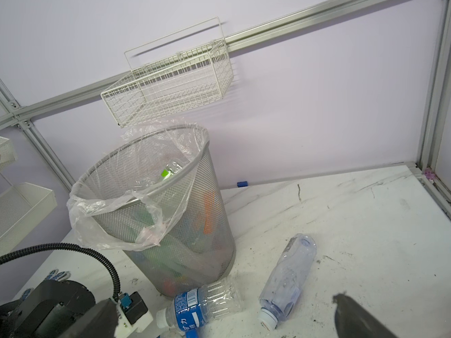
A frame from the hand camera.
### relative to the bin @ 182,228, is the pale bluish bottle @ 288,277 left or right in the picture?
right

### The pale bluish bottle @ 288,277 is fixed in place; which horizontal direction should the white cap @ 162,319 be shifted to reach it?
right

### To reach the bin @ 182,228 in this image, which way should the white cap @ 162,319 go vertically?
up

### Does forward motion of 50 cm put the gripper's fingertips on the far side of the point level with the white cap @ 162,319? (yes/no)
yes

